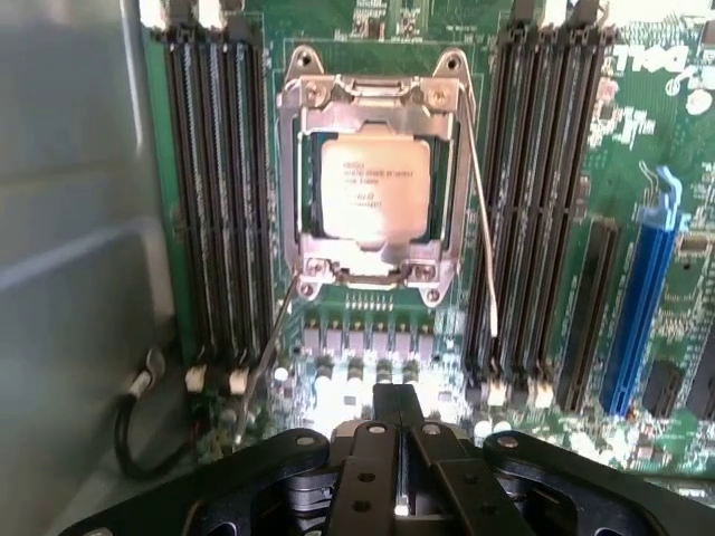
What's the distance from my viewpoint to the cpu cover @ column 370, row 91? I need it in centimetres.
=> about 16.2 centimetres
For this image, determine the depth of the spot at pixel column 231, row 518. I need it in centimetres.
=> about 8.4 centimetres
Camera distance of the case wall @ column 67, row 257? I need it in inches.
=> about 5.4 inches
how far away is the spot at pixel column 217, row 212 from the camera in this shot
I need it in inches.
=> about 7.2 inches
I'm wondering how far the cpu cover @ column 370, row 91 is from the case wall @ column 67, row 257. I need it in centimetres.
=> about 11.8 centimetres
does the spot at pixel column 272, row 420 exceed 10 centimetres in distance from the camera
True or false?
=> true
